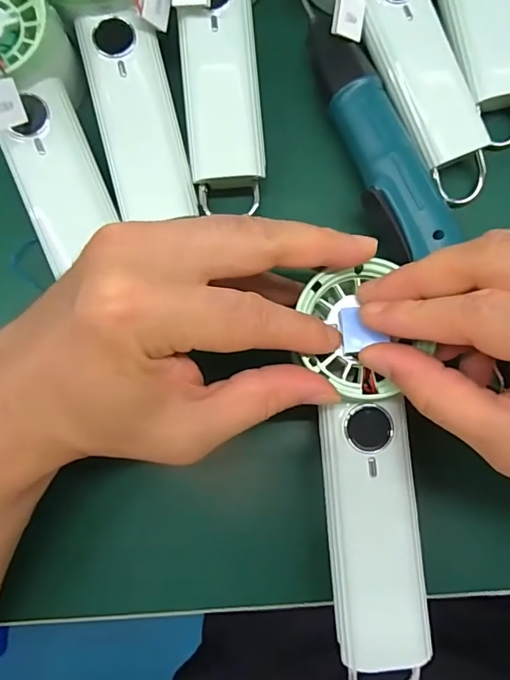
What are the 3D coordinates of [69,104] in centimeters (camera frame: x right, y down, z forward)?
(-9.8, -12.5, 26.0)

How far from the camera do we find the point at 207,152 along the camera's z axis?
10.19 inches

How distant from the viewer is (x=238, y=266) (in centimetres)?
18.5

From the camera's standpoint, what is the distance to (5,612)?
249mm

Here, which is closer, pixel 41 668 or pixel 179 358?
pixel 179 358

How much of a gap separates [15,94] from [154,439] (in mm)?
181

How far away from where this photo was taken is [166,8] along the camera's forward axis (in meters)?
0.254

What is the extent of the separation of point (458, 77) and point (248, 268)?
0.588 ft

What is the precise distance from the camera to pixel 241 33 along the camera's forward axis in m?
0.257

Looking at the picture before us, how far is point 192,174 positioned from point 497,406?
7.46 inches

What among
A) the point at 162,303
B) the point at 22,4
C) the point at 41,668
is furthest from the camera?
the point at 41,668

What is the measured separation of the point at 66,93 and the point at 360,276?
0.184 m

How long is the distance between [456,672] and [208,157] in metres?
0.397

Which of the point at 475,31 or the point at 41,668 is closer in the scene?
the point at 475,31

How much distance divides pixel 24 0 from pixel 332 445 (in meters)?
0.268

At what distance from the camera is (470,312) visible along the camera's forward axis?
165mm

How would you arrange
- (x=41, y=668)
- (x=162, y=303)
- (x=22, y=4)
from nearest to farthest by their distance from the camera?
(x=162, y=303)
(x=22, y=4)
(x=41, y=668)

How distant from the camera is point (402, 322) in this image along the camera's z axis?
18.6 cm

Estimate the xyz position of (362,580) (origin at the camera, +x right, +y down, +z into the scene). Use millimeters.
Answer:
(47, 104, 210)

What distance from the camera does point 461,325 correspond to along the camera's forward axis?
0.168 meters

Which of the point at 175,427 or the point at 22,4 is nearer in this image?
the point at 175,427

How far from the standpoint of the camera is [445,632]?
1.208ft

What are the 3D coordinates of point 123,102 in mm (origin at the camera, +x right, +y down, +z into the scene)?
(-69, -124, 256)
